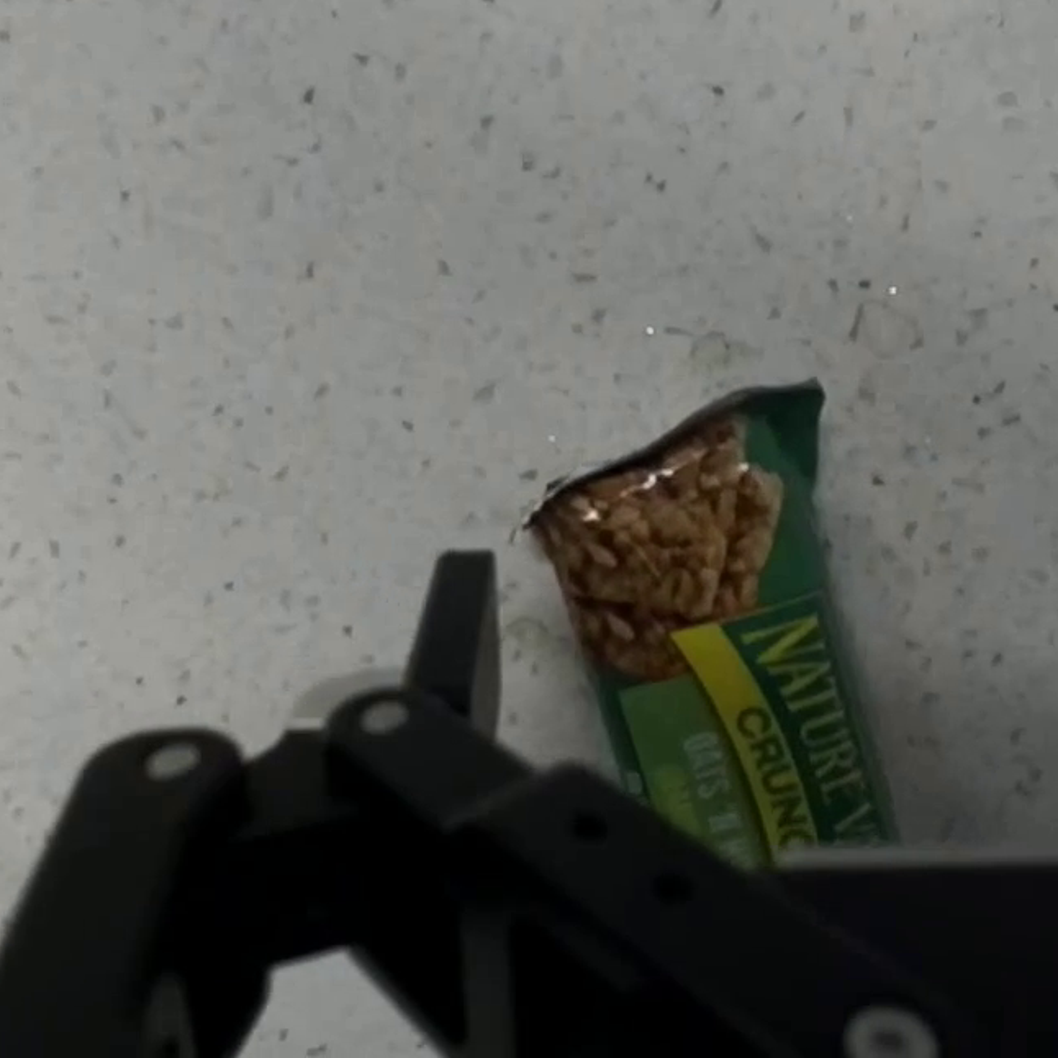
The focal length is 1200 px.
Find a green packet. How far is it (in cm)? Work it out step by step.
Location: (680, 539)
Endpoints: (587, 654), (834, 613)
Span in pixels = √((834 - 587)² + (654 - 613)²) = 250 px
Actual span ≈ 4.0 cm
Distance from the camera = focal length × actual span / span in pixels = 1200 × 4.0 / 250 = 19.2 cm
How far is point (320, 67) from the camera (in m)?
0.201
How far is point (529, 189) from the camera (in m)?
0.201
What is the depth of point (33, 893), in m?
0.089
